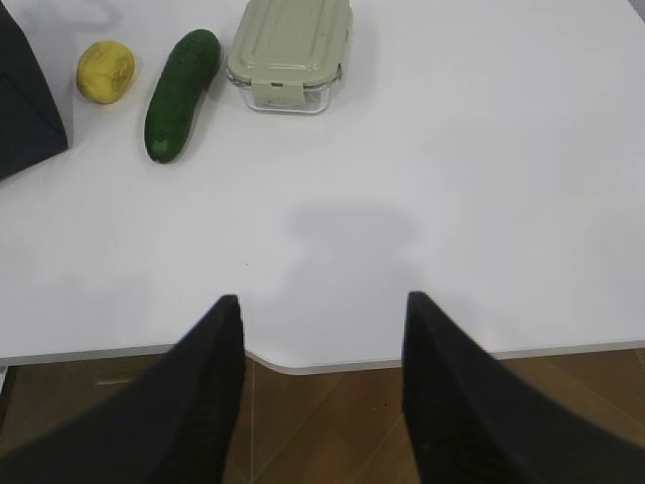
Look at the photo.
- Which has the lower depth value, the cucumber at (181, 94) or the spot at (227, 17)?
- Going with the cucumber at (181, 94).
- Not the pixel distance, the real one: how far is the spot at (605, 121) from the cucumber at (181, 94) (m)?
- They're about 0.389 m apart.
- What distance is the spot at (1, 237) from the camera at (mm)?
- Roughly 408 mm.
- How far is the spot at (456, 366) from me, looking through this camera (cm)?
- That's 8.6 cm.
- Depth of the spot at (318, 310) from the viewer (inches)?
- I'd say 14.4 in.
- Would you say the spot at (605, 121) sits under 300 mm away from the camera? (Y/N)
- N
